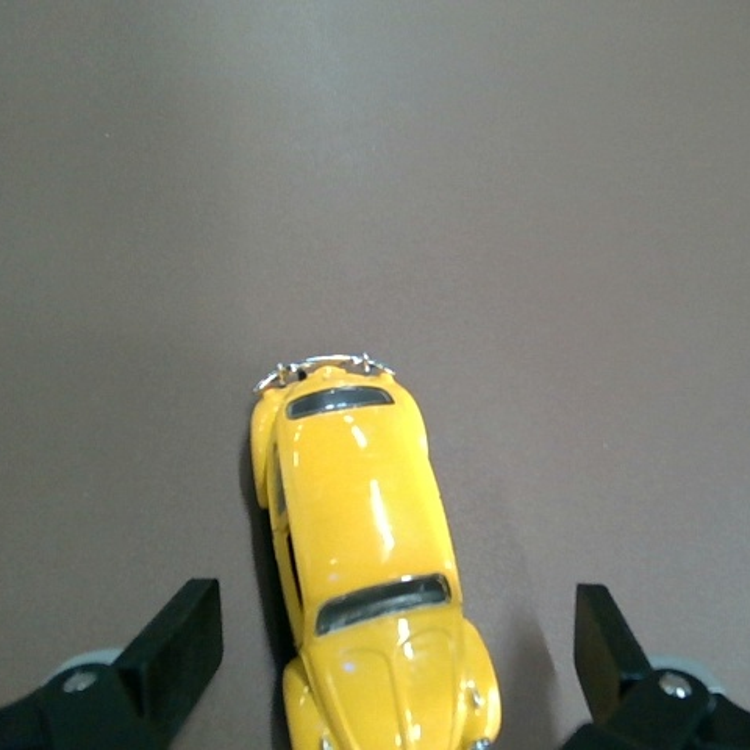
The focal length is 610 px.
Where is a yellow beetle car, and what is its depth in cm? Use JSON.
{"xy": [392, 671], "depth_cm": 12.9}
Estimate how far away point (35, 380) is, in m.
0.169
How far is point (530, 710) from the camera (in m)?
0.156
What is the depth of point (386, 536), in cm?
13.9
